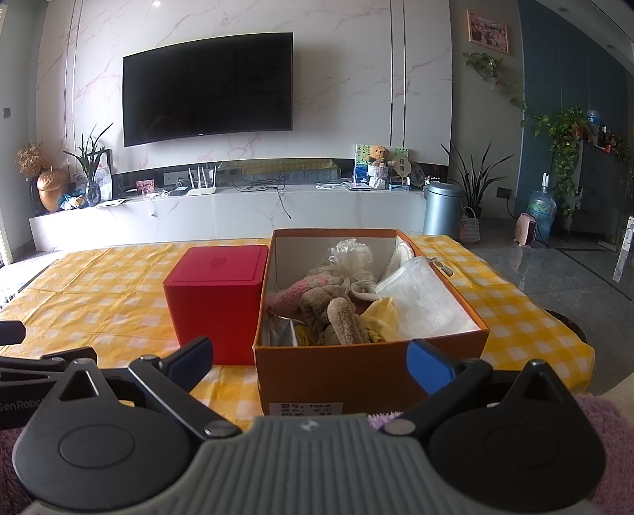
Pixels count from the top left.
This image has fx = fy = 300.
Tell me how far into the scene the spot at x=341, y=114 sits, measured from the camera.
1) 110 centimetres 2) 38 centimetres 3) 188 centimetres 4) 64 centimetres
3
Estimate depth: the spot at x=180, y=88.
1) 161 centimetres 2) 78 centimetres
1
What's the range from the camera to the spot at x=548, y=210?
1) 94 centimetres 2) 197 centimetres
2
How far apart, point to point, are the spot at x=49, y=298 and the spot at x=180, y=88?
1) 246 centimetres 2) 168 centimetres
2
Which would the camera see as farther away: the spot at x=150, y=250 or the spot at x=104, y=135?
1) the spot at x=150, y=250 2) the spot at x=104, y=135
2
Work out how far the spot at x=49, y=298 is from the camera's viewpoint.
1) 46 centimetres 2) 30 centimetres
1
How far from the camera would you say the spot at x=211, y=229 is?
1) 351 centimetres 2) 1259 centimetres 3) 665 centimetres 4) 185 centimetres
4
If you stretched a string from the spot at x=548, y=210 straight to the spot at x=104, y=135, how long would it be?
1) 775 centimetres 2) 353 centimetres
2
